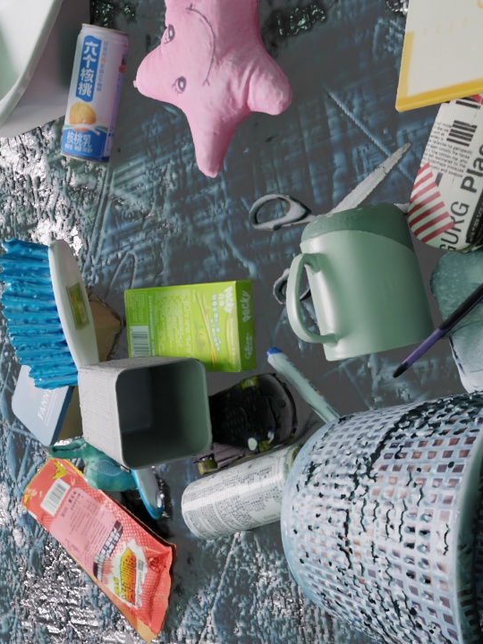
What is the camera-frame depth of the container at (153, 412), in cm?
76.9
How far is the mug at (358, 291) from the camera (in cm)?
61.8
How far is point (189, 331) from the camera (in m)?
0.794
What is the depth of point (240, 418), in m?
0.735
